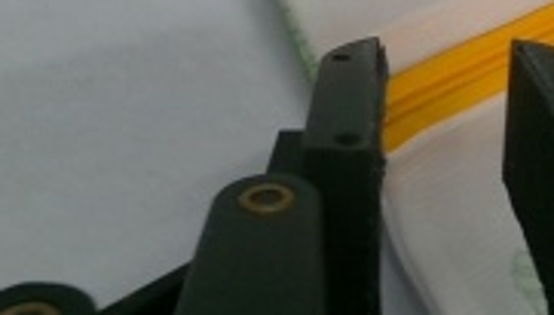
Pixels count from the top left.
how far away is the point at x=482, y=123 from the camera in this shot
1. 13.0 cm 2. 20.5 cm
1. 13.0 cm
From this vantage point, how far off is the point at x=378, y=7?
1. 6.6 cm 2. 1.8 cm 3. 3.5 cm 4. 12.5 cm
4. 12.5 cm
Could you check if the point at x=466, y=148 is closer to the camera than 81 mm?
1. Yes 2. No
2. No
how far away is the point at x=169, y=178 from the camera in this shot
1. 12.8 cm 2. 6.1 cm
1. 12.8 cm
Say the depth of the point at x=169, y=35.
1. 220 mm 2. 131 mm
2. 131 mm
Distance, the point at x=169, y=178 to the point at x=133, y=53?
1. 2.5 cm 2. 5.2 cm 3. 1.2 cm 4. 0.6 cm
1. 2.5 cm
